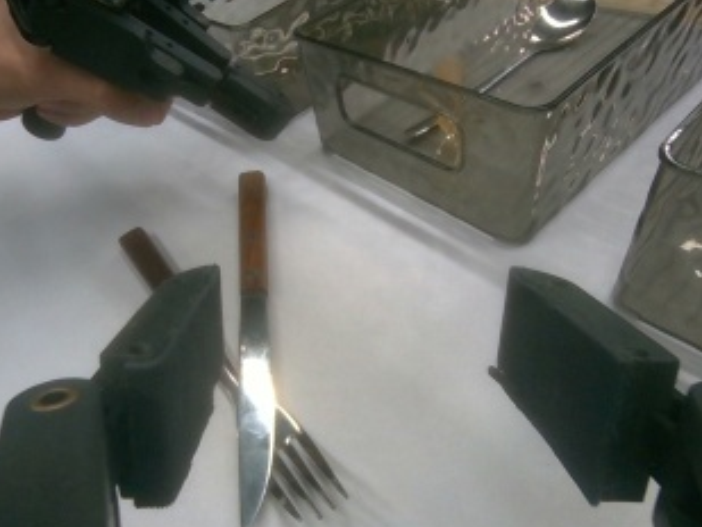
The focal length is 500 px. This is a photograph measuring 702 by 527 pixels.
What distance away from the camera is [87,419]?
0.06 m

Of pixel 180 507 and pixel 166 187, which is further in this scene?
pixel 166 187

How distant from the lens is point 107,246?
0.29 meters

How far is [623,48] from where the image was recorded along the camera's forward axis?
8.31 inches

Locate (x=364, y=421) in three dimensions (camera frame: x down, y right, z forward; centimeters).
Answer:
(6.3, 0.5, 19.7)

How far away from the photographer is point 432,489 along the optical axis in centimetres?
17.7

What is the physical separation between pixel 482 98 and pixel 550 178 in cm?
5.1

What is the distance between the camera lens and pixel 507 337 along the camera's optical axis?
0.10 m

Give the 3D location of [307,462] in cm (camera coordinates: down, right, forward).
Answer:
(7.6, -1.7, 18.7)

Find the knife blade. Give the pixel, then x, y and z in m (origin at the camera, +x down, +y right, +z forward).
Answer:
[253, 387], at (0.054, -0.043, 0.211)

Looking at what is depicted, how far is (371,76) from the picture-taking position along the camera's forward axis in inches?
9.47

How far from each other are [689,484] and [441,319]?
0.16m

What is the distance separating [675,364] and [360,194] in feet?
0.75

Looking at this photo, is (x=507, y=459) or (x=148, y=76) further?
(x=148, y=76)

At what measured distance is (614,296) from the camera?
8.61 inches

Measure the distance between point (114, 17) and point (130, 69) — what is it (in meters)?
0.02

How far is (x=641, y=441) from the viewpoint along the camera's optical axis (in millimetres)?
73

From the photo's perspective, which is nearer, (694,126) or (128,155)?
(694,126)
